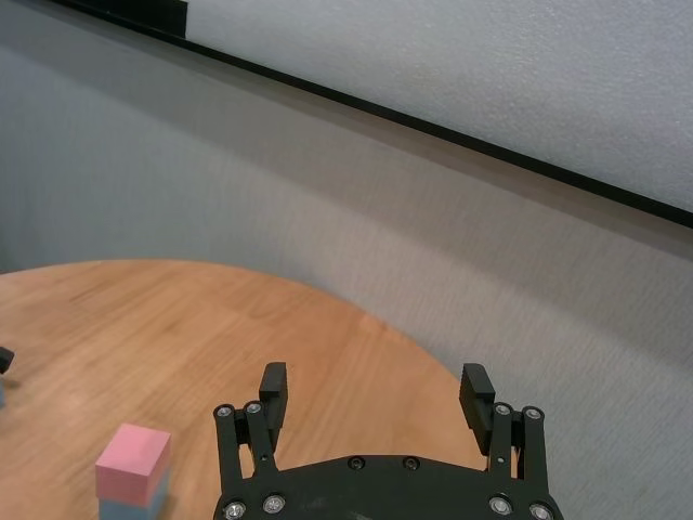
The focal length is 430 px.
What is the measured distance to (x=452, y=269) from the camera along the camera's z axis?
1.584ft

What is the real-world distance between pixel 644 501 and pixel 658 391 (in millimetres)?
126

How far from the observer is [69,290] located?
1.467 ft

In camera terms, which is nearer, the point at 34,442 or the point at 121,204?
the point at 34,442

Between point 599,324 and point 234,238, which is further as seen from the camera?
point 234,238

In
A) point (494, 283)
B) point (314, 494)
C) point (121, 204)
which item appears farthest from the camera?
point (121, 204)

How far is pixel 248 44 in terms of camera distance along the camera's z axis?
0.53 m

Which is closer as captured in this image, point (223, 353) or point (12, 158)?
point (223, 353)

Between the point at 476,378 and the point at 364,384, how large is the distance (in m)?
0.29

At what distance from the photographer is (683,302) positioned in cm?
37.2

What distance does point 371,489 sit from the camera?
4.16 inches

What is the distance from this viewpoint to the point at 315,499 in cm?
10.4

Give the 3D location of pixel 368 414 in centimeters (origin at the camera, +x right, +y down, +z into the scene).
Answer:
(2.1, 14.2, 40.0)

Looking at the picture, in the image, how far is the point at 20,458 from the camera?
0.933 ft

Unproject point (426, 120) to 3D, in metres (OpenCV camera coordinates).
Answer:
(0.080, -0.142, 0.426)

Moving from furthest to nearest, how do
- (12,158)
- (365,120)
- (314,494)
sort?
1. (12,158)
2. (365,120)
3. (314,494)

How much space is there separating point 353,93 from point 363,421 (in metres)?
0.34

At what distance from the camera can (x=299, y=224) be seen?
22.99 inches

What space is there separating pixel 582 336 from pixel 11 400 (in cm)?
50.2

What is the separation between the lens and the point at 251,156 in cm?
59.7

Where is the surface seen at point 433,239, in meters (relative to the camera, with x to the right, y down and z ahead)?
(0.099, -0.026, 0.486)

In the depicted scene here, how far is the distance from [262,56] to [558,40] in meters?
0.33

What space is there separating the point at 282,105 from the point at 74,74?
1.616 ft
